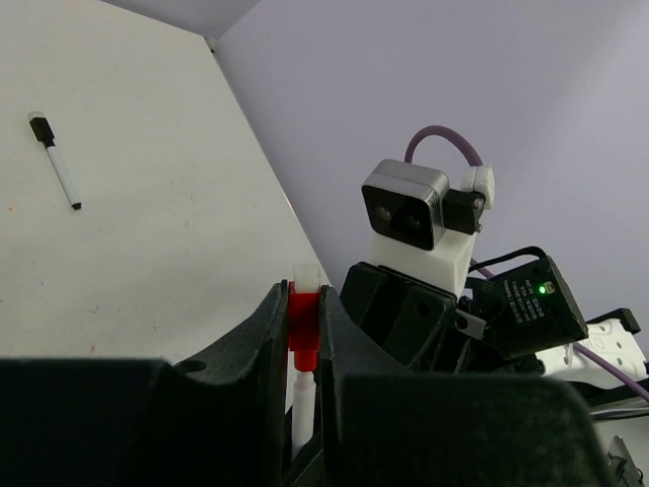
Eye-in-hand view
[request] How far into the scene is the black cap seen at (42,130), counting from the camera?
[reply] 416 mm
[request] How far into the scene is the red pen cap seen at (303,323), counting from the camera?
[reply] 141 mm
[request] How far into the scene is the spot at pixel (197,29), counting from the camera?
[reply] 784 mm
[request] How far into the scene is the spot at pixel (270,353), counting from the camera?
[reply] 89 mm
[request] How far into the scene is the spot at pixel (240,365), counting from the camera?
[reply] 75 mm
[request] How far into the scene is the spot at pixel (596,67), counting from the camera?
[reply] 635 mm
